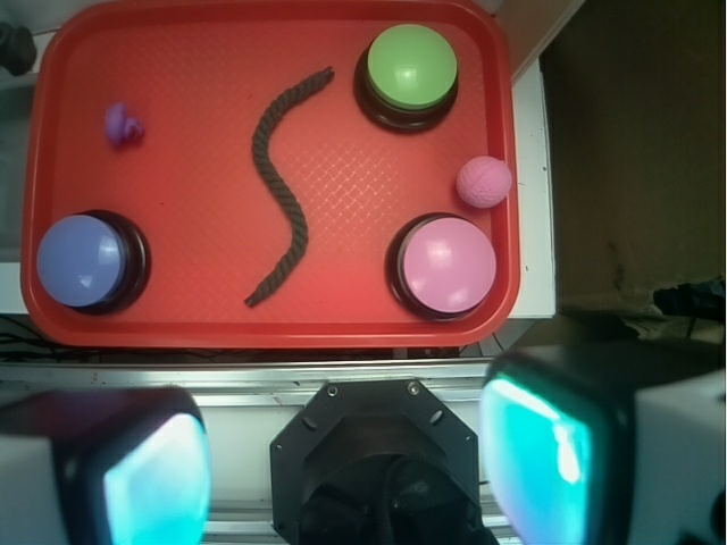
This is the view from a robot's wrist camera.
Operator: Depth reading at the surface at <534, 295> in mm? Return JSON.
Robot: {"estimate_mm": 310}
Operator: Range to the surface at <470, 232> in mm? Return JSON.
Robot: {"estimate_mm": 277}
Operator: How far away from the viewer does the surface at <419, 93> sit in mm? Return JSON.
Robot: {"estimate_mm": 283}
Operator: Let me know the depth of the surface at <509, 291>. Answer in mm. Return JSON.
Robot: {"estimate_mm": 296}
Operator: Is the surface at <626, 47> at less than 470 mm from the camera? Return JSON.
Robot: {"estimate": true}
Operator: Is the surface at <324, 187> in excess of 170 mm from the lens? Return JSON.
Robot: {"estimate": true}
